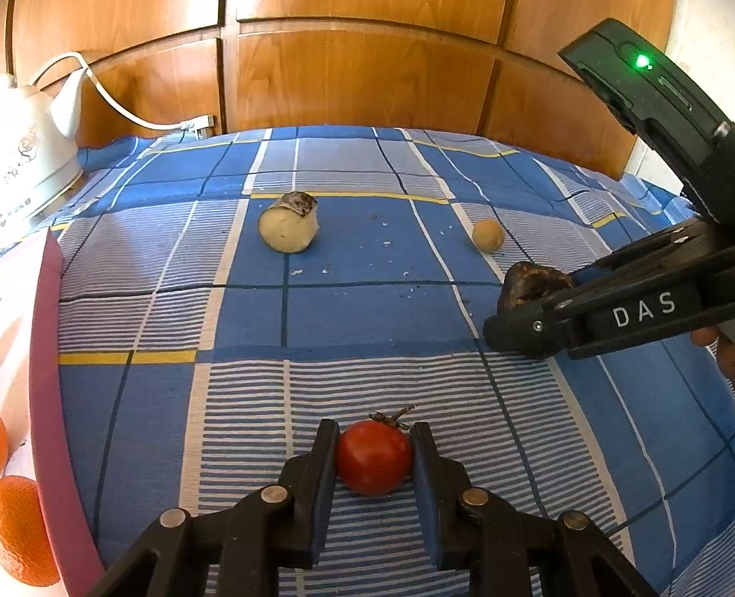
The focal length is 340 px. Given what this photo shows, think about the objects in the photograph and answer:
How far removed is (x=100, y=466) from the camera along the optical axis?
8.9 cm

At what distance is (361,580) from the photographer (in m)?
0.077

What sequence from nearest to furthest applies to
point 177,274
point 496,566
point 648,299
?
1. point 496,566
2. point 648,299
3. point 177,274

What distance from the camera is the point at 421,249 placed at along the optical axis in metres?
0.216

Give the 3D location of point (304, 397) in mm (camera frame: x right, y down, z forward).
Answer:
(-25, 39, 128)

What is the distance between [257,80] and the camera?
14.51 inches

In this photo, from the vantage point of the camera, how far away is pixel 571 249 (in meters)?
0.255

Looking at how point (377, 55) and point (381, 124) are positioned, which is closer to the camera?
point (377, 55)

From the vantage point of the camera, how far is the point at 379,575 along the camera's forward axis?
0.259 feet

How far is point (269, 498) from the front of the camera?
0.067m

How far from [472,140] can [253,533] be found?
1.650 feet

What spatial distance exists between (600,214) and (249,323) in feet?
1.204

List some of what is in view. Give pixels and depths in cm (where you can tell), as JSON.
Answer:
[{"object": "small tan round fruit", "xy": [487, 235], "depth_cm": 21.8}, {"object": "small red tomato", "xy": [372, 457], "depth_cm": 9.6}, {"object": "white kettle", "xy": [19, 154]}, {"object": "pink-rimmed tray", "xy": [47, 373]}, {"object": "dark fruit", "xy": [529, 285], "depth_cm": 15.0}]

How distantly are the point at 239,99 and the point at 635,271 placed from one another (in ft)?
1.572

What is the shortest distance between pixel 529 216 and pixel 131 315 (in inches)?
12.63

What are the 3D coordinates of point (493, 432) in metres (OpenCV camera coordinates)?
(0.053, 0.054, 0.124)

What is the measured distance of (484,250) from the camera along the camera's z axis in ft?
0.734

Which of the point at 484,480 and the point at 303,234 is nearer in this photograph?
the point at 484,480
